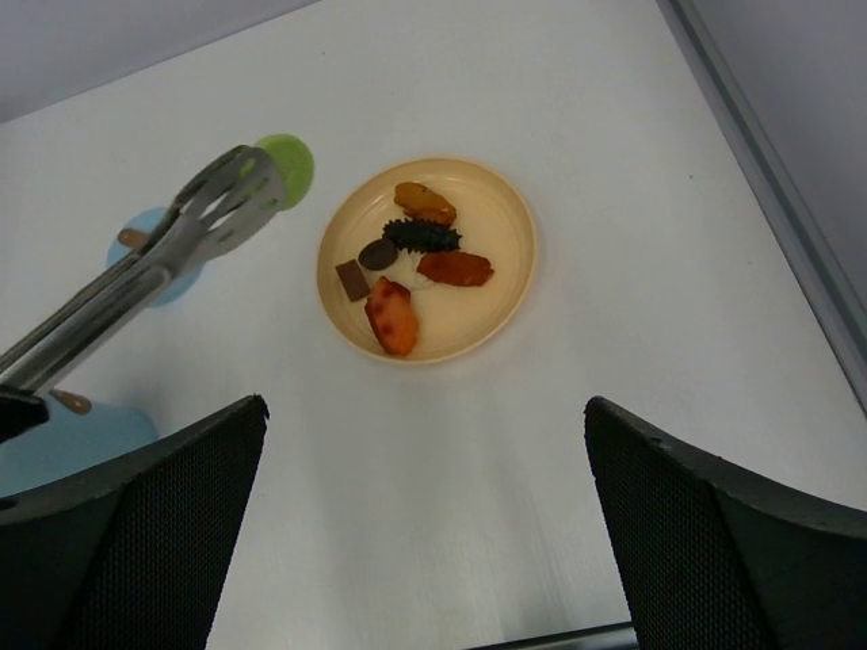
Query: Whether the plate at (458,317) is to the gripper's right. (yes/no)
Result: yes
Query: How much approach distance remains between the fingertips and the plate? Use a full sentence.
Result: Counting only the direction the gripper points, the plate is ahead of the jaw tips by 8.8in.
